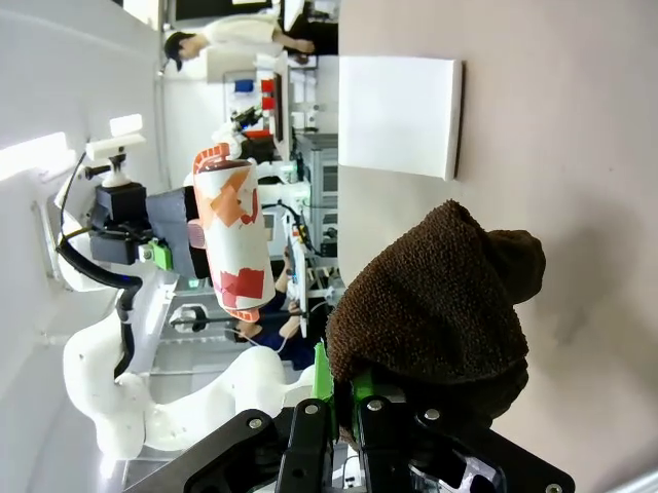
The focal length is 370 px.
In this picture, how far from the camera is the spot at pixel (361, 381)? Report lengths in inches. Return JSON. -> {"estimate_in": 4.5}
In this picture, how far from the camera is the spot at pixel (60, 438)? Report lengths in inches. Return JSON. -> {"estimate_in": 73.3}
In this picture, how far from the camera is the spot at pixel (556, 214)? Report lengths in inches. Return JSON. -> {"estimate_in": 7.9}
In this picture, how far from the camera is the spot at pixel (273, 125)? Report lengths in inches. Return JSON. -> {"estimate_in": 84.9}
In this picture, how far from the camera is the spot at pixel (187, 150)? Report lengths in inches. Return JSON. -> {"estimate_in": 212.5}
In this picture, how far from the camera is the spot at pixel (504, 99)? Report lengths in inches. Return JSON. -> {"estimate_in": 9.3}
